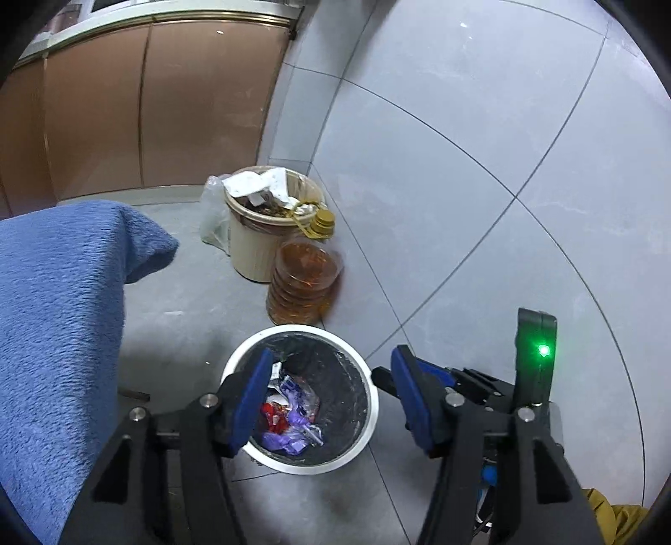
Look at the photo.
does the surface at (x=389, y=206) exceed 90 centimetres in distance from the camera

No.

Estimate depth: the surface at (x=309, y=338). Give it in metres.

0.44 metres.

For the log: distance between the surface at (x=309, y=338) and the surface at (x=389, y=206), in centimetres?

28 centimetres.

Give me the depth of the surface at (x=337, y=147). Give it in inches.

24 inches.

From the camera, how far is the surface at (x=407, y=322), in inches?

17 inches.

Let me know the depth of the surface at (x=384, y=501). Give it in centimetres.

47 centimetres.

